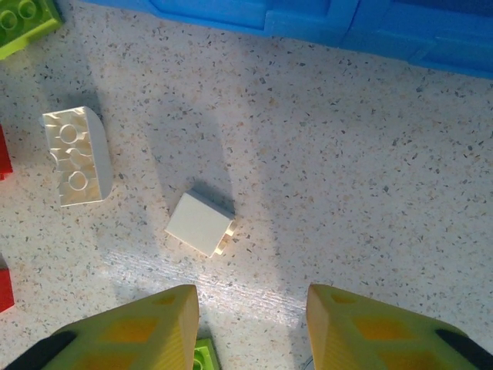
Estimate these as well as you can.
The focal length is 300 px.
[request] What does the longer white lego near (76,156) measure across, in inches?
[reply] 1.4 inches
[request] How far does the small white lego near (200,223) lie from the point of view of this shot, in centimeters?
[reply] 20.5 centimeters
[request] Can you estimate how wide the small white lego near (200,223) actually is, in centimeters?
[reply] 3.8 centimeters
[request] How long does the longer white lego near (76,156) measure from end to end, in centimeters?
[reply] 6.3 centimeters
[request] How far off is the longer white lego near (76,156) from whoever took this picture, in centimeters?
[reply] 20.3 centimeters
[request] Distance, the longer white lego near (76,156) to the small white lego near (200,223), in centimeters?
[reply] 9.5 centimeters
